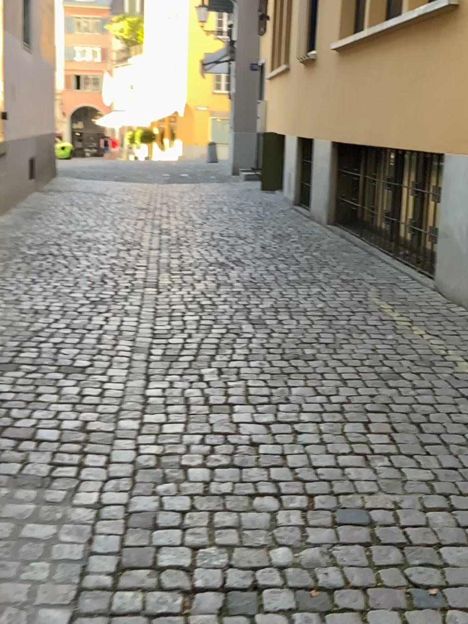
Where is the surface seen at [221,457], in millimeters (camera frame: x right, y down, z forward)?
(-46, 546, 3032)

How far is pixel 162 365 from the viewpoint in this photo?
160 inches

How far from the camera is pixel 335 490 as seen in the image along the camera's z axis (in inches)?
109

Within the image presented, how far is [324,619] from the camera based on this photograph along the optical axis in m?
2.09

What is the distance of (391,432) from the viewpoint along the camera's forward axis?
3.27m

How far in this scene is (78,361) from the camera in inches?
160

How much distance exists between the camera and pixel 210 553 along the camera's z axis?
2.38 meters

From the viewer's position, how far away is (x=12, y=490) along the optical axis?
106 inches

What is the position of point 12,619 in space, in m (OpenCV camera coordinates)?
(-0.56, 0.77, 2.05)

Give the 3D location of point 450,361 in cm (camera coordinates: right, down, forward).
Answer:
(112, 26, 416)

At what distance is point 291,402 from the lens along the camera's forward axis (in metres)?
3.59

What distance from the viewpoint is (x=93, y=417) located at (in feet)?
11.1
